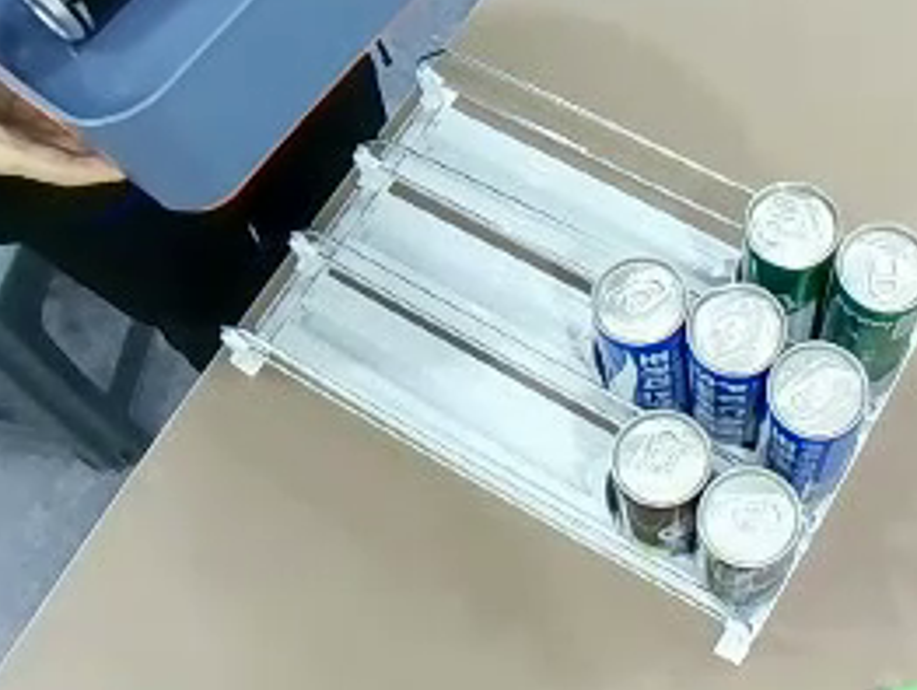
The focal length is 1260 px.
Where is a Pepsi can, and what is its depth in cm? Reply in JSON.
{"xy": [740, 323], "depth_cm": 63.4}
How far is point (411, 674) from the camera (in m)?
0.72
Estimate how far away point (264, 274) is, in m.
1.11
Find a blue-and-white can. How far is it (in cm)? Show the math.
Location: (817, 387)
Edges: (767, 410), (859, 431)
Apparent size = √((859 - 767)² + (431 - 410)²) = 94 px
Real size ≈ 4.8 cm
Distance from the camera = focal length · real size / apparent size = 1260 · 4.8 / 94 = 64.3 cm
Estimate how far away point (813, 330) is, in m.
0.71
